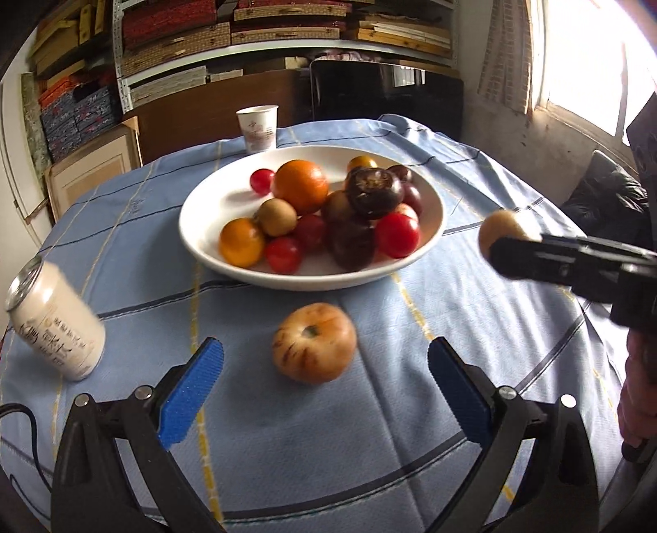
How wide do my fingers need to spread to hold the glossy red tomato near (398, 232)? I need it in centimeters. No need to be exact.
The glossy red tomato near (398, 232): about 3 cm.
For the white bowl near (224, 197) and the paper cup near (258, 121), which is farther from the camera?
The paper cup sits farther back.
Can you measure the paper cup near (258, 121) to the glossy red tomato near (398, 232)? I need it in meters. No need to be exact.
About 0.34 m, straight-line.
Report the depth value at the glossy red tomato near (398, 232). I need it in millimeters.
Looks like 152 mm.
